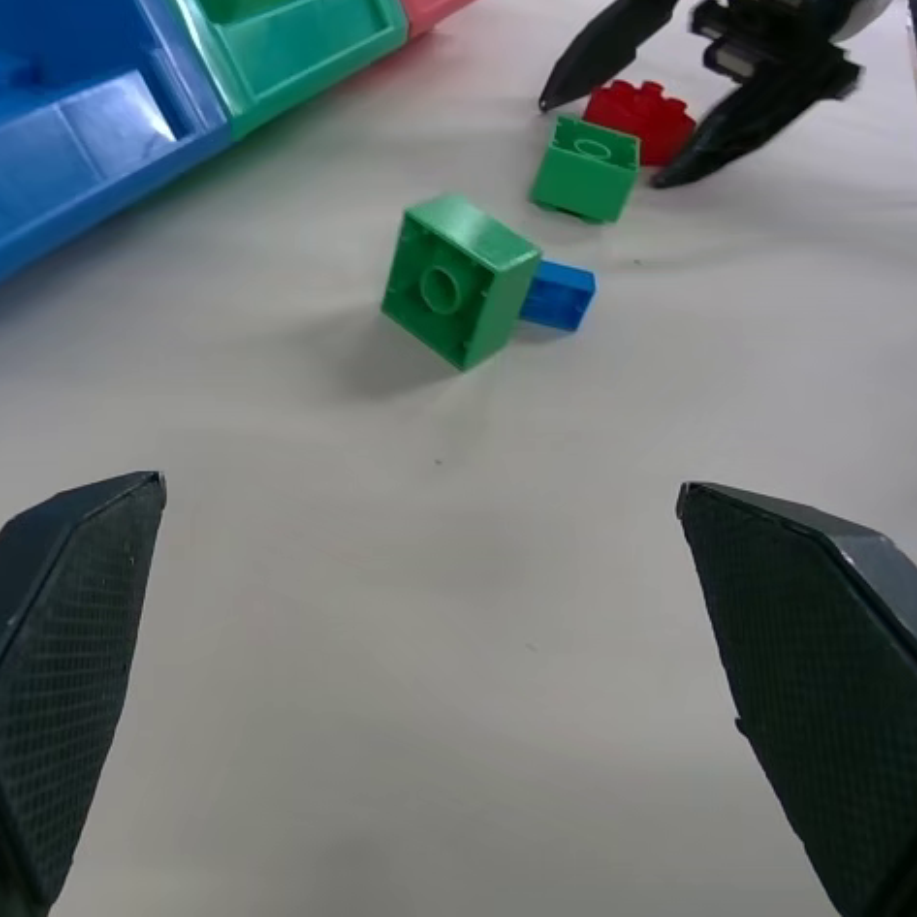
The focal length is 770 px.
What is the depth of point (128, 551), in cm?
8.9
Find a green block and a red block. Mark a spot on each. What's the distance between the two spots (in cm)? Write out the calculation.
Green block: pixel (462, 268), depth ≈ 19.6 cm
Red block: pixel (644, 113), depth ≈ 30.5 cm
Gap in the image plane ≈ 12.4 cm
Depth gap = 30.5 − 19.6 = 10.9 cm
Distance = √(gap in the image plane² + depth gap²) = √(12.4² + 10.9²) = 16.5 cm
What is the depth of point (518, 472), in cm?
18.9
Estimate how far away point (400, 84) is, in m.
0.322
